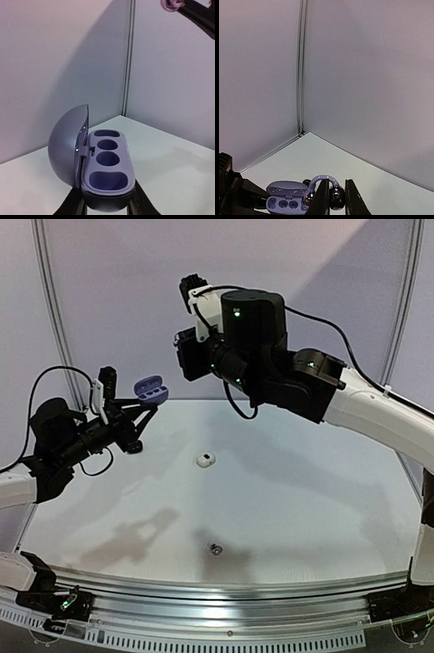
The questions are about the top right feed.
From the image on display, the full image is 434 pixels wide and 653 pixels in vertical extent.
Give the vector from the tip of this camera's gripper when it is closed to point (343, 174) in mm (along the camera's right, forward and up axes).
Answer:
(66, 521, -236)

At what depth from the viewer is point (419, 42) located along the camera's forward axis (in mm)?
388

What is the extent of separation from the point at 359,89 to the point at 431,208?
590 mm

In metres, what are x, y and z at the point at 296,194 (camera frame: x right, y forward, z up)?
(-0.043, 0.188, -0.121)

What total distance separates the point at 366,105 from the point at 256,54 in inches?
18.88

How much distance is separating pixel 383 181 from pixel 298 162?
38.5 cm

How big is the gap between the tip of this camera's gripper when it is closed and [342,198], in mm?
11

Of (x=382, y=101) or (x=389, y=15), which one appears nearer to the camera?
(x=389, y=15)

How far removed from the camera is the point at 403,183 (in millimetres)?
558

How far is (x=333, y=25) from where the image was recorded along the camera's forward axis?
558 mm

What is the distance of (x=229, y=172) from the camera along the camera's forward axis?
15.9 cm

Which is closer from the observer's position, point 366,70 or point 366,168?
point 366,70

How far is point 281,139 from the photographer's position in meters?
0.813

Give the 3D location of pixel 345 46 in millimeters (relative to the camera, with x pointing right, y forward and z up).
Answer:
(74, 559, 238)

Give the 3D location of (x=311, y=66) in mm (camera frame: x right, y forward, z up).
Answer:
(-70, 702, 195)

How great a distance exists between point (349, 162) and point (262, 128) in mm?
438

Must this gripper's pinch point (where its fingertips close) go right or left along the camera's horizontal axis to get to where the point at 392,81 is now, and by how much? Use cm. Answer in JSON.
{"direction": "right", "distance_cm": 22.1}

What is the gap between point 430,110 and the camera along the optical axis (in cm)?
43.4

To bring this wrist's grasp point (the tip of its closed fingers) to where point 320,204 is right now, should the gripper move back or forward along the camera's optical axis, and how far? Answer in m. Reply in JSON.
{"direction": "back", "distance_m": 0.028}

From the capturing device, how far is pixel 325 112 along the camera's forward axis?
743 mm

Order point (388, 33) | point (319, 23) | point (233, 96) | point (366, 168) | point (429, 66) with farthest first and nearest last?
1. point (366, 168)
2. point (319, 23)
3. point (233, 96)
4. point (388, 33)
5. point (429, 66)

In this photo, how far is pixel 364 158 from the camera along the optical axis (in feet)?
2.254

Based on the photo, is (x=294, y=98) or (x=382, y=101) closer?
(x=382, y=101)

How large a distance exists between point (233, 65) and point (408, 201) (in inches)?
33.39

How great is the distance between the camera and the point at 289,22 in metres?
0.598

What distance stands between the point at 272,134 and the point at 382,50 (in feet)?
2.081

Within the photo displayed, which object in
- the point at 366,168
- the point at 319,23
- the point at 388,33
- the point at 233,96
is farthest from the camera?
the point at 366,168
